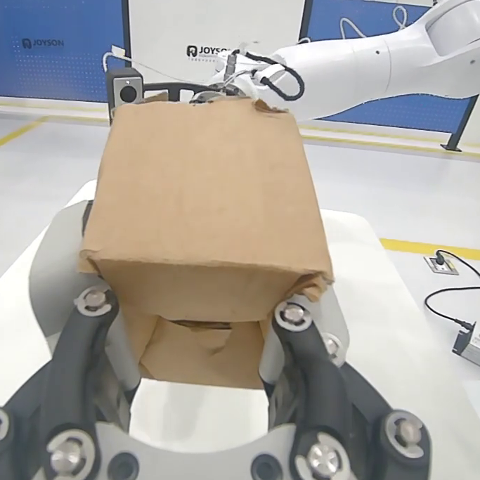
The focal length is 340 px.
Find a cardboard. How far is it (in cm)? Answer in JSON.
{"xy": [206, 228], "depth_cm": 9.2}
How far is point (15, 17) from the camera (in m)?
2.789
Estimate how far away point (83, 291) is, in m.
0.094
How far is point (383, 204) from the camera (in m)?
2.029
